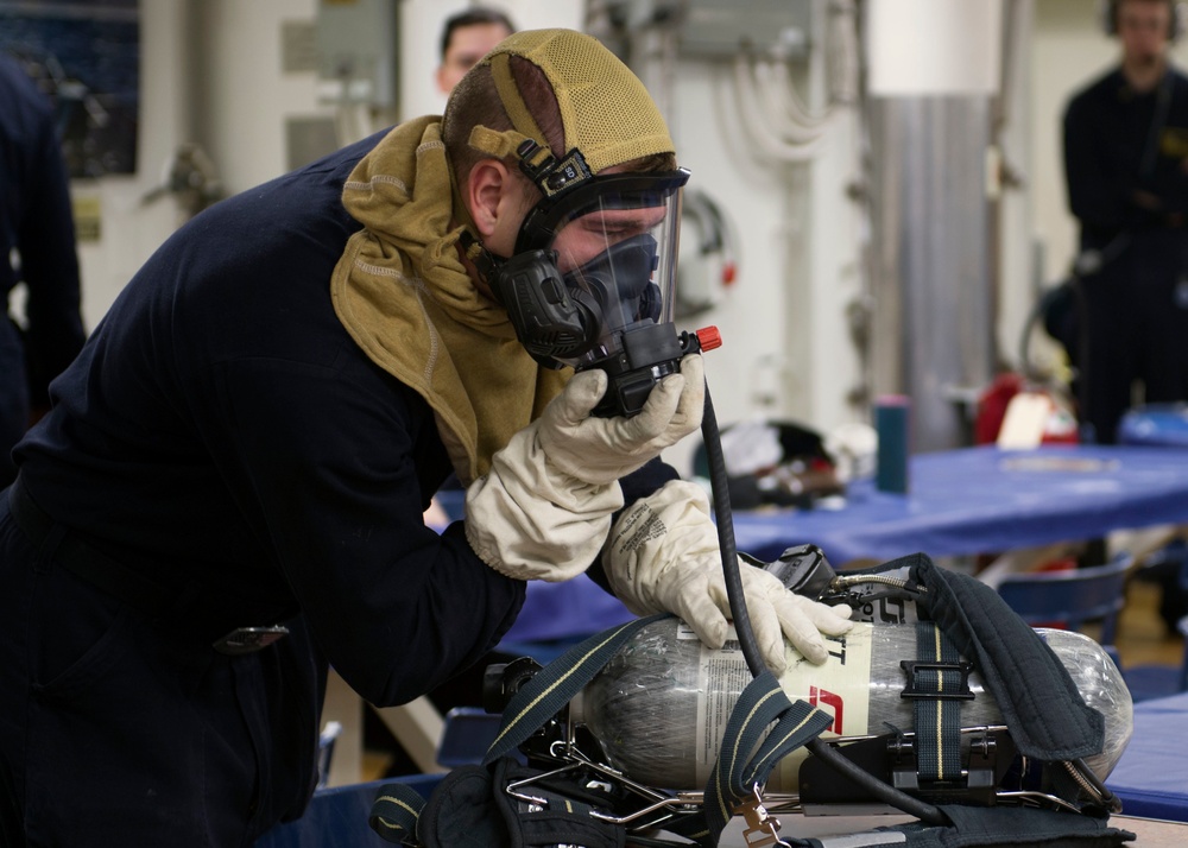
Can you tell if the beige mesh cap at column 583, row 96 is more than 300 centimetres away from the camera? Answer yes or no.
No.
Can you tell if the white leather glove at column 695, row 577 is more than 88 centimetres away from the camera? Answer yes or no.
Yes.
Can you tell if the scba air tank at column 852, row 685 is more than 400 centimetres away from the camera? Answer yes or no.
No.
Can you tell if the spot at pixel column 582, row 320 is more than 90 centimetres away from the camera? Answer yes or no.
Yes.
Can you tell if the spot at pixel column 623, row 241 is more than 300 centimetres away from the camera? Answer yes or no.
No.
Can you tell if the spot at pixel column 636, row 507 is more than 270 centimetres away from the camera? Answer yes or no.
No.
